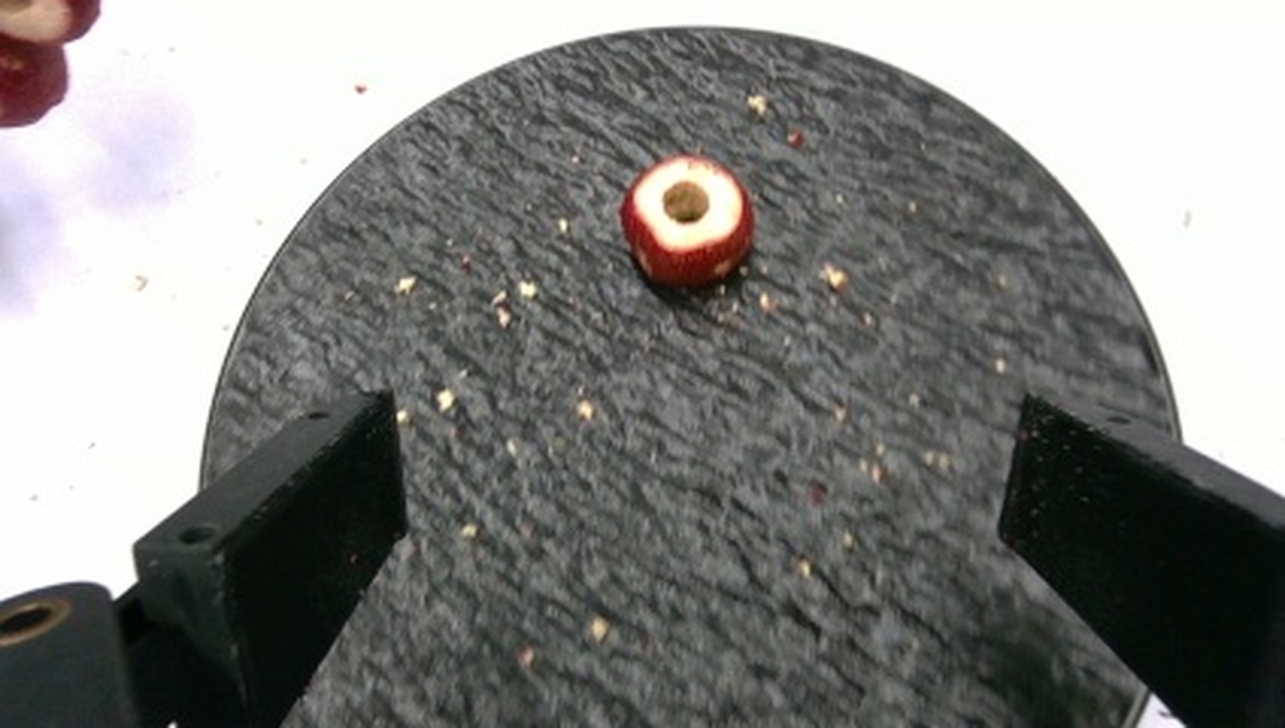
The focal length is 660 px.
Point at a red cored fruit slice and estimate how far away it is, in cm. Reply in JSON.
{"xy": [683, 207], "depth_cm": 15.3}
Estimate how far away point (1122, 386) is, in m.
0.133
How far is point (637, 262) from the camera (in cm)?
17.0
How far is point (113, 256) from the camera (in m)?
0.206
